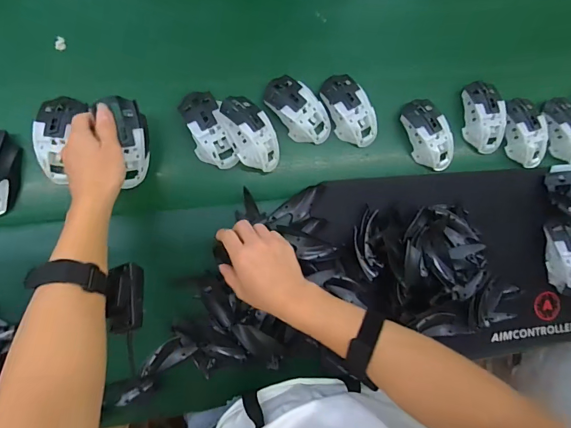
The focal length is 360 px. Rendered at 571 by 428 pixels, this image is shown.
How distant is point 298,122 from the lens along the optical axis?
0.530 metres

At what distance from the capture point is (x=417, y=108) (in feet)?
1.861

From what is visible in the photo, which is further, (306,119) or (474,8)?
(474,8)

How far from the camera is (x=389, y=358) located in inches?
14.60

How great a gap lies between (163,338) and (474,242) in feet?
1.609

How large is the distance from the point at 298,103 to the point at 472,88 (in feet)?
0.977

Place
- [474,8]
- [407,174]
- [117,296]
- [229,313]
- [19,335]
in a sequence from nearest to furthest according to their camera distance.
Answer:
1. [19,335]
2. [117,296]
3. [229,313]
4. [407,174]
5. [474,8]

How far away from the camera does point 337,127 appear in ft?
1.837

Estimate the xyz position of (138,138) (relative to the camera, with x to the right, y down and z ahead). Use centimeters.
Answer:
(-19.0, -9.8, 46.2)

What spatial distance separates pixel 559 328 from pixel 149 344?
2.220 feet

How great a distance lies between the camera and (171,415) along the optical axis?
0.543 meters

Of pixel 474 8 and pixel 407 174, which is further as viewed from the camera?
pixel 474 8

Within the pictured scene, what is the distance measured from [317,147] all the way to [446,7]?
388 millimetres

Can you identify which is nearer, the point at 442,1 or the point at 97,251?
the point at 97,251

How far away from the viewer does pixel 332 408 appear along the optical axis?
396 millimetres

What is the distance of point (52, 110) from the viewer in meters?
0.495

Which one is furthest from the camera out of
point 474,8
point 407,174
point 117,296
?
point 474,8

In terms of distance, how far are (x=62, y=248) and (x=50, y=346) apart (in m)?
0.095

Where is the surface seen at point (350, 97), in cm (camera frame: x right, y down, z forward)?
(9.6, -17.3, 53.3)

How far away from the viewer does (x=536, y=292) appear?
61.4 cm

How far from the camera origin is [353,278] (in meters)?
0.549

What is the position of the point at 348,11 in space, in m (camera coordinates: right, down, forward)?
(0.128, -0.411, 0.730)

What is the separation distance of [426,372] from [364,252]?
0.211 m
